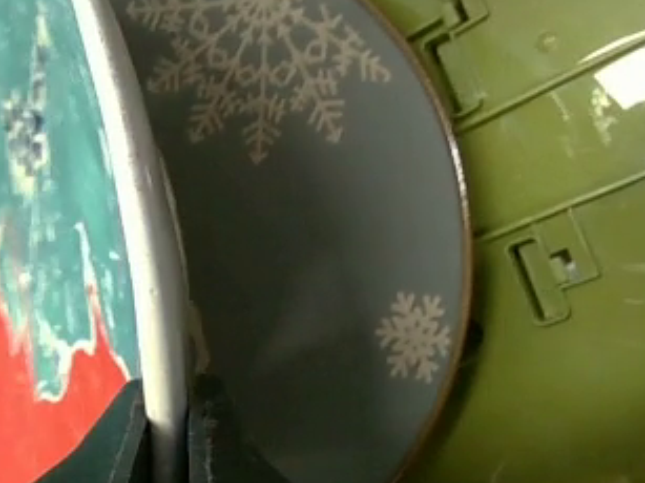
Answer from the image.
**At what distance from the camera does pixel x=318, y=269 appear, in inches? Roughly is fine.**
10 inches.

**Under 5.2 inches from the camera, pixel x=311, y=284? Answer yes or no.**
No.

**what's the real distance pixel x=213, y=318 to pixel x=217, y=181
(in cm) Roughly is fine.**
4 centimeters.

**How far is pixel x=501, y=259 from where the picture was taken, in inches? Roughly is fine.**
9 inches.

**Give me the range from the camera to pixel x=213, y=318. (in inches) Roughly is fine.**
10 inches.

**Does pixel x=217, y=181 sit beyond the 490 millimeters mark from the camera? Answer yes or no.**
No.

